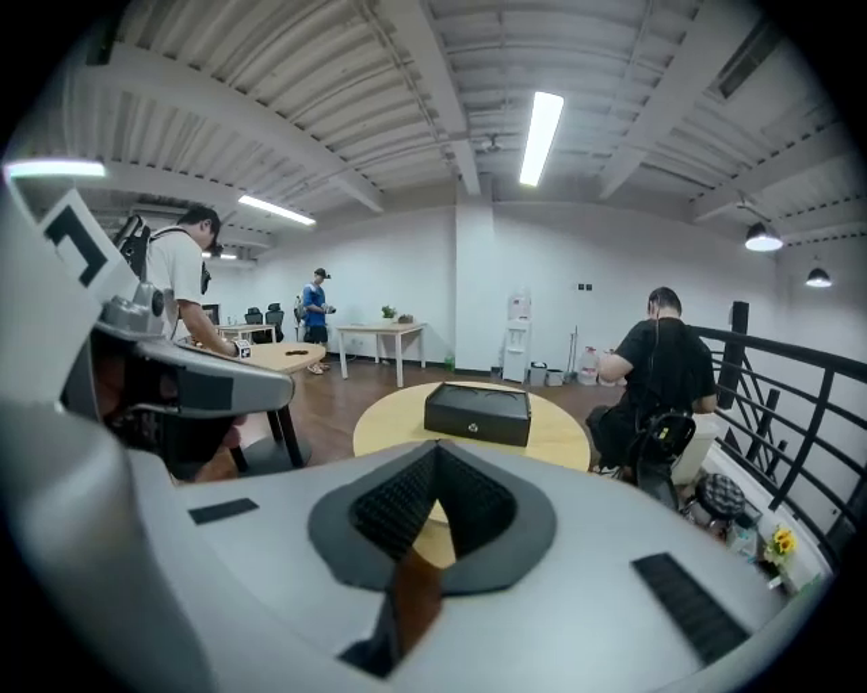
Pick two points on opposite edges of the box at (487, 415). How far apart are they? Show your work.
True span ≈ 23.2 cm
Endpoints: (424, 408), (530, 420)
Apparent span = √((530 − 424)² + (420 − 408)²) = 107 px
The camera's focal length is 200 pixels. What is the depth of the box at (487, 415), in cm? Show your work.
Distance from the camera = focal length × true span / apparent span = 200 × 23.2 / 107 = 43.4 cm
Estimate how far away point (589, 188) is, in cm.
203.8
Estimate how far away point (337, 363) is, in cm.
340.4
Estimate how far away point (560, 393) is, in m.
2.228
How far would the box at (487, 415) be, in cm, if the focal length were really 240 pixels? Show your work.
Distance from the camera = focal length × true span / apparent span = 240 × 23.2 / 107 = 52.0 cm
